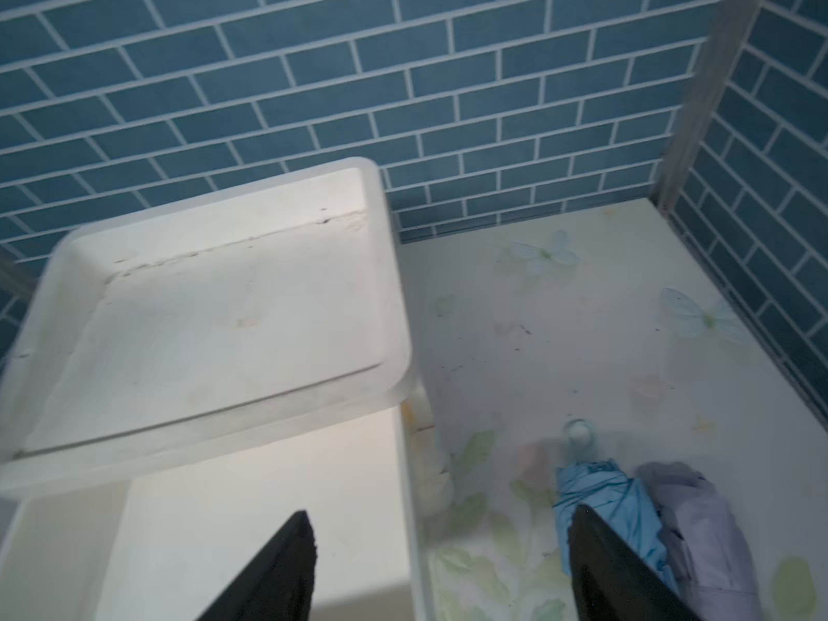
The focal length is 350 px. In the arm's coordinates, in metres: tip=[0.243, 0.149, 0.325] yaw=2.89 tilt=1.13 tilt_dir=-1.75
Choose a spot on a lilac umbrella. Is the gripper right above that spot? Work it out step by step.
Lilac umbrella: pixel (705, 532)
Going straight down, the gripper lands at: (486, 590)
Gap right in the picture ≈ 0.195 m
Gap up in the picture ≈ 0.036 m
Picture right, in the arm's axes = (cos(yaw), sin(yaw)) = (cos(2.89), sin(2.89)) = (-0.969, 0.249)
Picture up, in the arm's axes = (-sin(yaw), cos(yaw)) = (-0.249, -0.969)
Move = gap right × picture right + gap up × picture up = 0.195 × (-0.969, 0.249) + 0.036 × (-0.249, -0.969) = (-0.198, 0.014) m
New position = tip + move = (0.243, 0.149) + (-0.198, 0.014) = (0.045, 0.163) m
Distance to move = √((-0.198)² + 0.014²) = 0.198 m
Lined up (within 0.02 m)? 0.198 ≥ 0.02, so no
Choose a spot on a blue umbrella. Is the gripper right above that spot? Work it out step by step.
Blue umbrella: pixel (613, 500)
Going straight down, the gripper lands at: (486, 590)
Gap right in the picture ≈ 0.120 m
Gap up in the picture ≈ 0.058 m
Picture right, in the arm's axes = (cos(yaw), sin(yaw)) = (cos(2.89), sin(2.89)) = (-0.969, 0.249)
Picture up, in the arm's axes = (-sin(yaw), cos(yaw)) = (-0.249, -0.969)
Move = gap right × picture right + gap up × picture up = 0.120 × (-0.969, 0.249) + 0.058 × (-0.249, -0.969) = (-0.131, -0.026) m
New position = tip + move = (0.243, 0.149) + (-0.131, -0.026) = (0.112, 0.123) m
Distance to move = √((-0.131)² + (-0.026)²) = 0.134 m
Lined up (within 0.02 m)? 0.134 ≥ 0.02, so no
